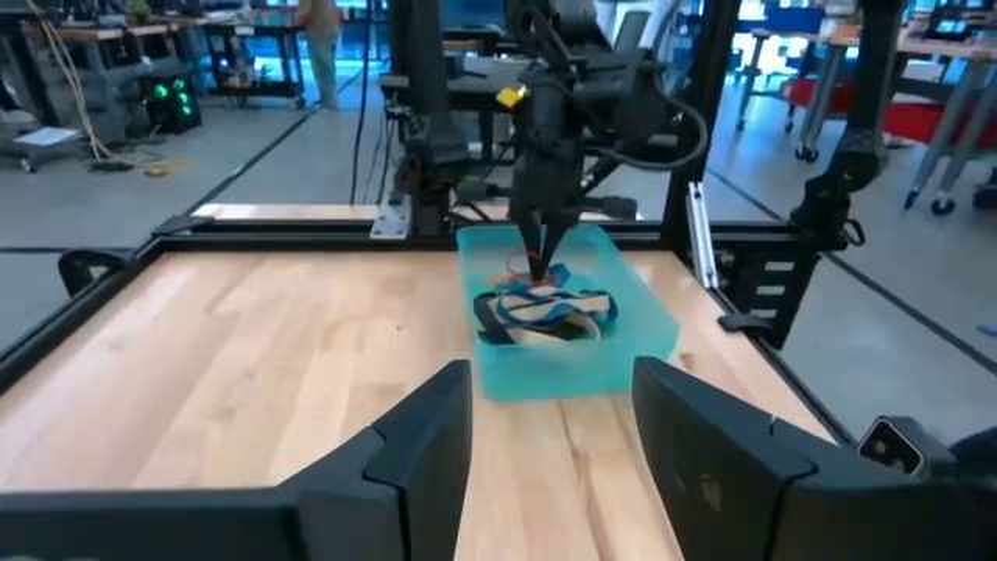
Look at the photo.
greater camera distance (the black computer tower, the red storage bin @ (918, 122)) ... black computer tower
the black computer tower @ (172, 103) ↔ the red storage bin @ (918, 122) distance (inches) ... 234.4
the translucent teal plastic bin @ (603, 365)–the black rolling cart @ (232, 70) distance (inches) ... 236.1
